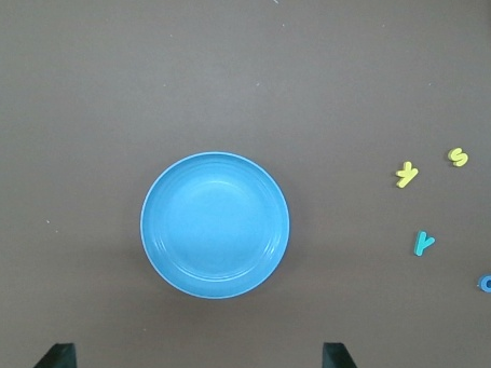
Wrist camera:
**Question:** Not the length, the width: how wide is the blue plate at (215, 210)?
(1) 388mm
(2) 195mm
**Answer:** (2) 195mm

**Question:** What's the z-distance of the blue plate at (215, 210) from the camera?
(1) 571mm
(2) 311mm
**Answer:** (1) 571mm

